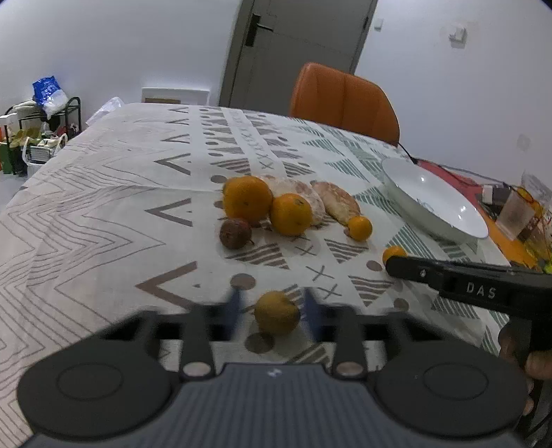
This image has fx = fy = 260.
Of the yellowish fruit at (276, 312) and the point at (352, 24), the camera is closer to the yellowish fruit at (276, 312).
Comparing the point at (276, 367) with the point at (316, 202), the nearer to the camera is the point at (276, 367).
The scene depth at the point at (133, 213) is 20.7 centimetres.
Measured from the camera, the closer of the point at (415, 111) and the point at (246, 81) is the point at (415, 111).
